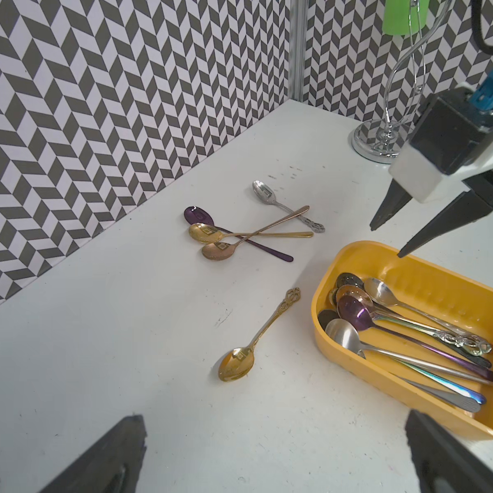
Operator: To nudge the dark purple spoon at (198,214) with the gripper, which way should the gripper head, right or left, from the camera's view?
Robot: left
Operator: Picture a shutter sliding down over the image from the top. Which gets covered first: the dark purple spoon at (198,214) or the ornate gold spoon at (238,363)?
Robot: the dark purple spoon
Operator: If you moved straight from the lens to each object at the same pace, which trip, to the ornate gold spoon at (238,363) or the dark purple spoon at (198,214), would be quicker?
Robot: the ornate gold spoon
Operator: If your eyes travel up the frame, which of the ornate gold spoon at (238,363) or the dark purple spoon at (198,214) is the final one they meet?
Robot: the dark purple spoon
